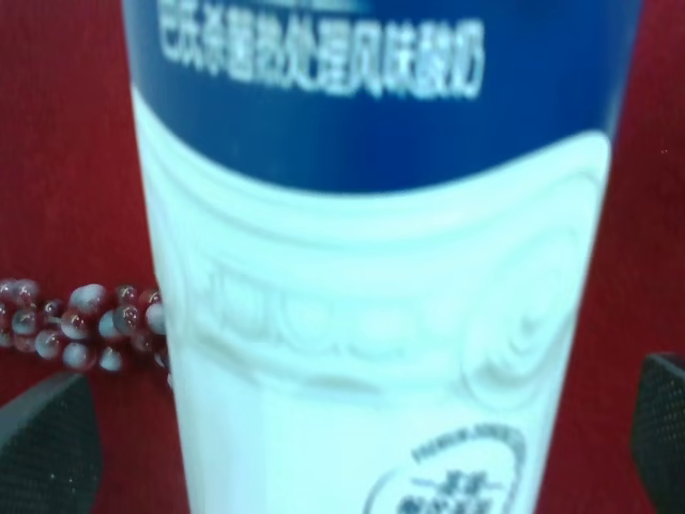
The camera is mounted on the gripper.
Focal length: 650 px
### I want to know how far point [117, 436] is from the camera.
Estimated at 39.5 cm.

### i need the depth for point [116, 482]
I'd say 38.9 cm.

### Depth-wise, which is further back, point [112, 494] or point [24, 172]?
Farther: point [24, 172]

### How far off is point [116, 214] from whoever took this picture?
42.8 cm from the camera.

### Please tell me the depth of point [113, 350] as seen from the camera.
I'd say 37.8 cm.

